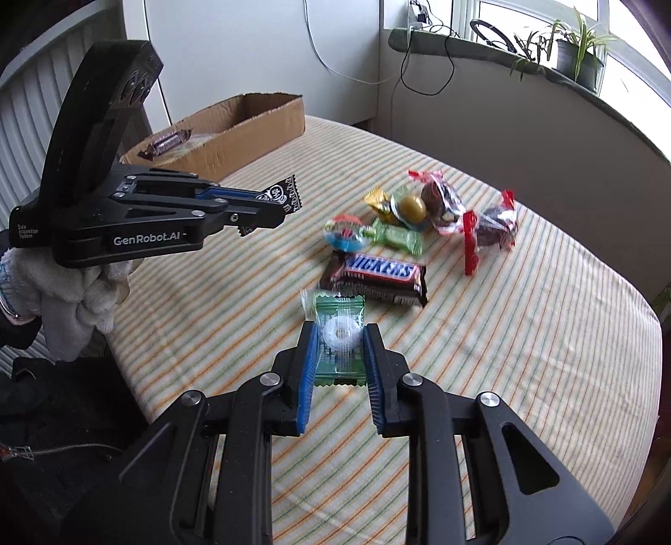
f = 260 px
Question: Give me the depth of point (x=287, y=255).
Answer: about 21.1 centimetres

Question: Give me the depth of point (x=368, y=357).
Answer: about 9.7 centimetres

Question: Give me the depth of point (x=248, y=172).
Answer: about 30.1 centimetres

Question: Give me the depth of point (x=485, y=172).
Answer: about 59.4 centimetres

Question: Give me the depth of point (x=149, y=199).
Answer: about 10.2 centimetres

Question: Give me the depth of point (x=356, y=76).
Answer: about 58.9 centimetres

